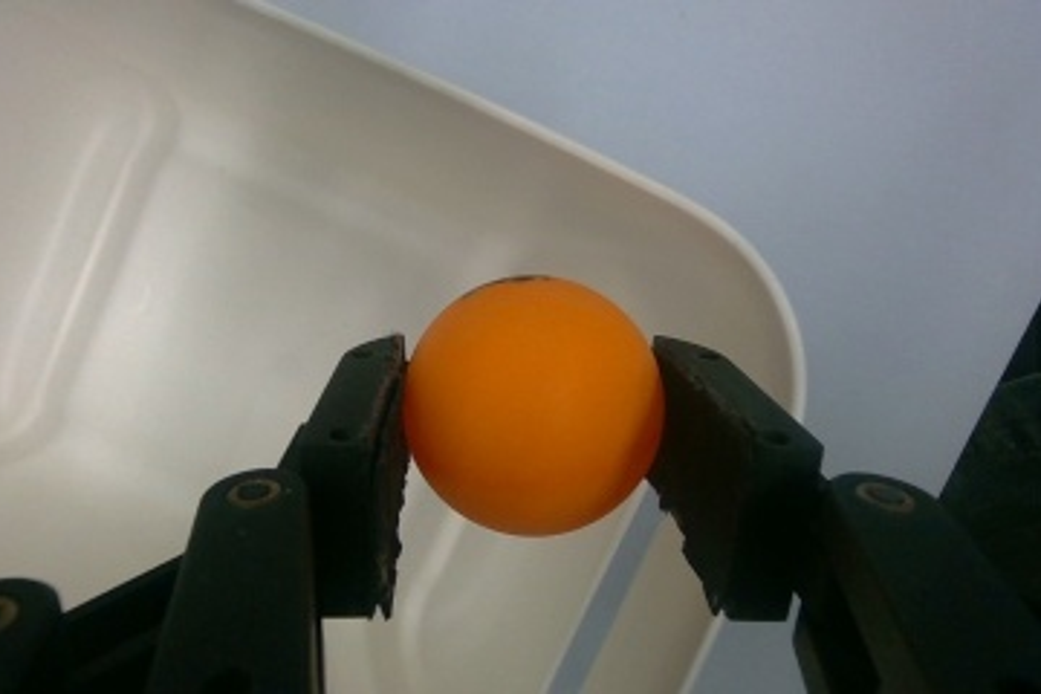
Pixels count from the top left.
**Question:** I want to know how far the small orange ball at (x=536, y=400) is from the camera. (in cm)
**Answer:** 7.7 cm

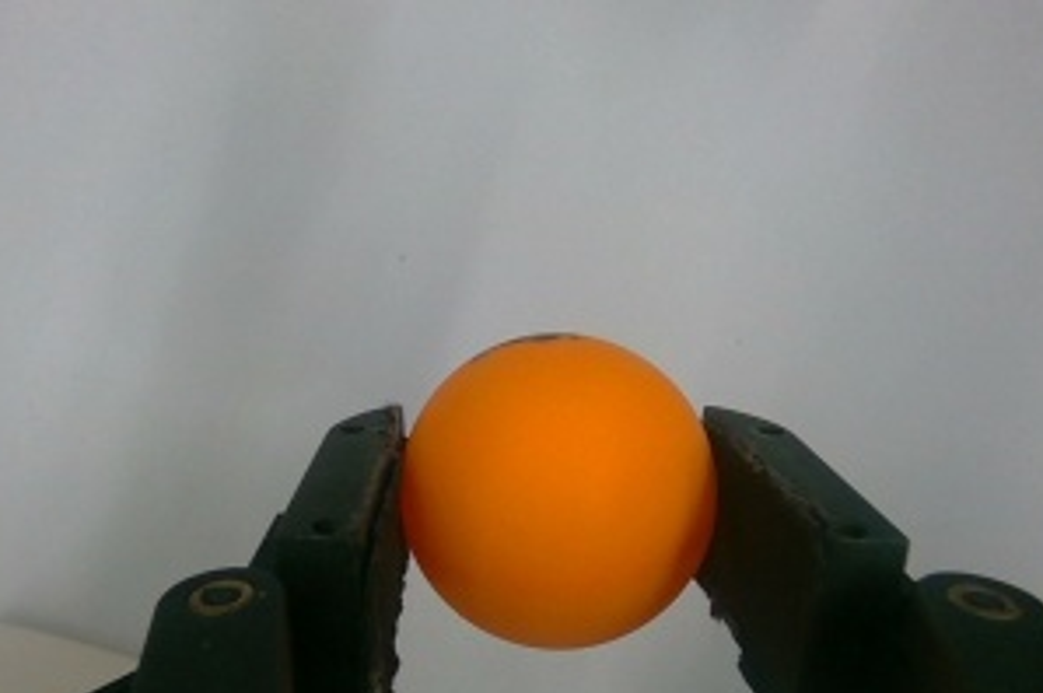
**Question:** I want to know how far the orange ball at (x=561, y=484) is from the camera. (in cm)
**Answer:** 7.7 cm

